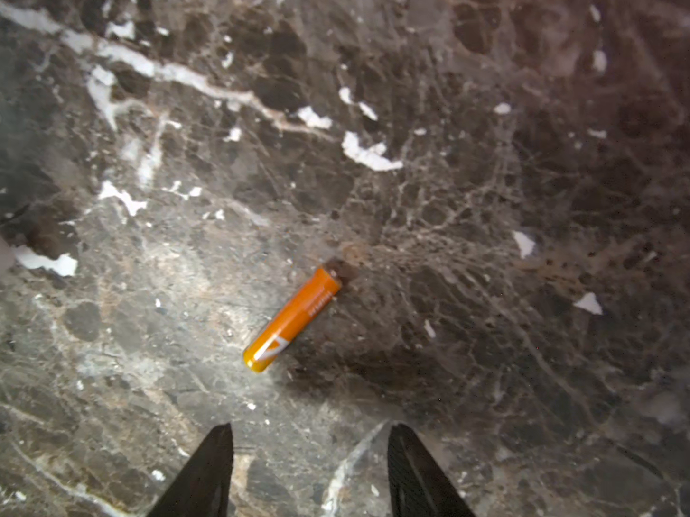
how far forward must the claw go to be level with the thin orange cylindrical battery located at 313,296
Something like 1.2 in.
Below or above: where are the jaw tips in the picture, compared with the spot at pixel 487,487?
In the picture, the jaw tips are above the spot at pixel 487,487.
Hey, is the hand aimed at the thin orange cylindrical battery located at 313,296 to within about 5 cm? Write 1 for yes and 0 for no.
1
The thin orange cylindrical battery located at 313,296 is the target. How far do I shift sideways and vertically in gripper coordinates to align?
It's 0.1 in to the right and 1.1 in up in the gripper's frame.
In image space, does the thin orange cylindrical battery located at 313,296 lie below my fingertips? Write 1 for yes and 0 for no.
0.
